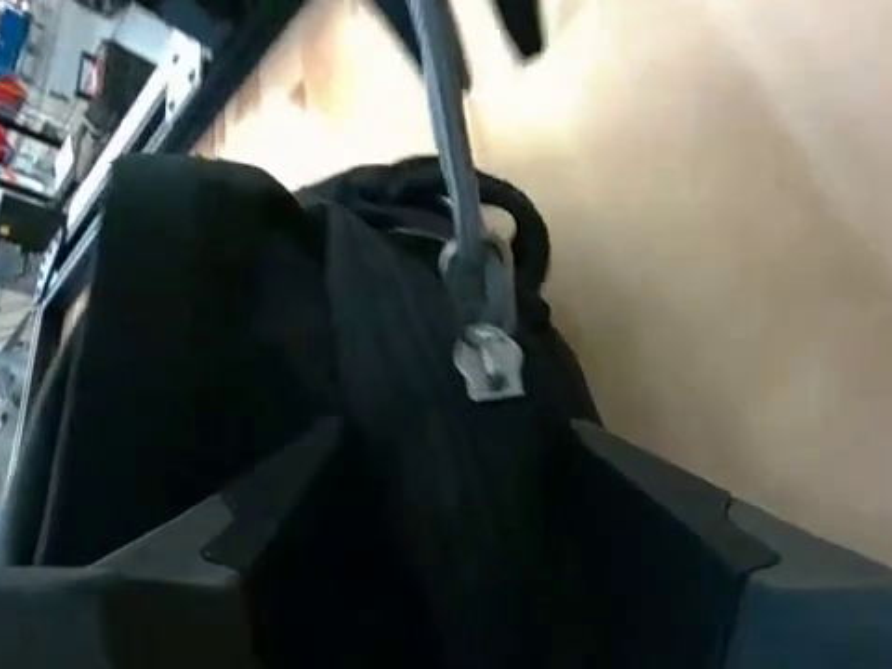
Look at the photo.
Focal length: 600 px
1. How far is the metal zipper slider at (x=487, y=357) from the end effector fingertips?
approx. 2.2 cm
